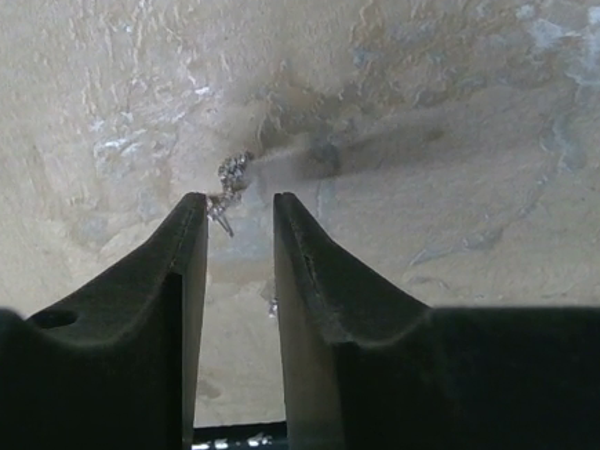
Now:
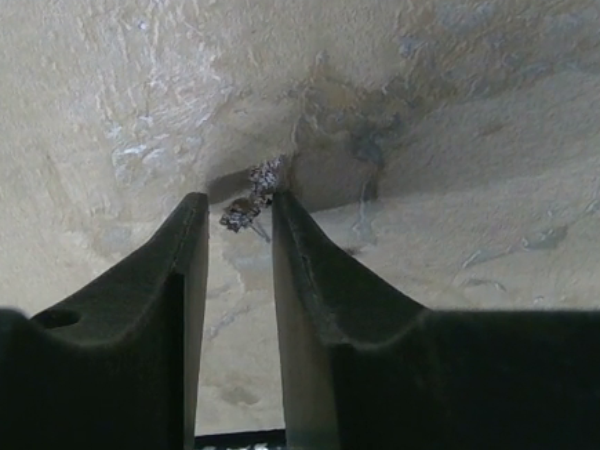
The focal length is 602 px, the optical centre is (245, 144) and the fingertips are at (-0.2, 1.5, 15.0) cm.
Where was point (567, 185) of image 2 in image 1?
[501, 190]
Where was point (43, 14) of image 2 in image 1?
[39, 14]
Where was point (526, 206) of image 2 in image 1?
[465, 208]
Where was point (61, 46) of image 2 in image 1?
[53, 43]
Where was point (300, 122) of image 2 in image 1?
[265, 122]
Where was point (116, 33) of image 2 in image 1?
[103, 34]
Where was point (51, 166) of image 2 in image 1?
[37, 156]
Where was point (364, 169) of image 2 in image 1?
[321, 168]
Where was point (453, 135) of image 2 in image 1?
[400, 140]
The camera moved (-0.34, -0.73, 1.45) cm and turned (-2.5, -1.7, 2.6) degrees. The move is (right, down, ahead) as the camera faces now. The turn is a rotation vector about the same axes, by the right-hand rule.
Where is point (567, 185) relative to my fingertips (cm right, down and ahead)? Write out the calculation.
Same point in image 1: (501, 190)
Lens distortion: small
With the camera's turn undone = (501, 190) rotated by (2.5, 1.7, -2.6) degrees = (523, 152)
Parallax in x = 523 − 567 = -44 px
Pixels from centre = 523 − 245 = 278 px
Depth = (focal length × move right − pixels from centre × move ahead) / parallax = (602 × (-0.34) − 278 × 1.45) / (-44) = (-204.68 − 403.1) / (-44) = -607.78 / (-44) = 13.8 cm
Right of the camera = (x − centre x) × depth / focal length = (567 − 245) × 13.8 / 602 = 7.4 cm
Down from the camera = (y − centre y) × depth / focal length = (185 − 144) × 13.8 / 602 = 0.9 cm
From the fingertips = (right, down, depth) − fingertips = (7.4, 0.9, 13.8) − (-0.2, 1.5, 15.0) = (7.6, -0.6, -1.2) cm
Between the fingers? no
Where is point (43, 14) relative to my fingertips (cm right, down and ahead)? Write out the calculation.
Same point in image 1: (39, 14)
Lens distortion: small
With the camera's turn undone = (39, 14) rotated by (2.5, 1.7, -2.6) degrees = (51, -3)
Parallax in y = -3 − 14 = -17 px
Pixels from centre = -3 − 144 = -147 px
Depth = (focal length × move down − pixels from centre × move ahead) / parallax = (602 × (-0.73) − (-147) × 1.45) / (-17) = (-439.46 − (-213.15)) / (-17) = -226.31 / (-17) = 13.3 cm
Right of the camera = (x − centre x) × depth / focal length = (43 − 245) × 13.3 / 602 = -4.5 cm
Down from the camera = (y − centre y) × depth / focal length = (14 − 144) × 13.3 / 602 = -2.9 cm
From the fingertips = (right, down, depth) − fingertips = (-4.5, -2.9, 13.3) − (-0.2, 1.5, 15.0) = (-4.3, -4.4, -1.7) cm
Between the fingers? no
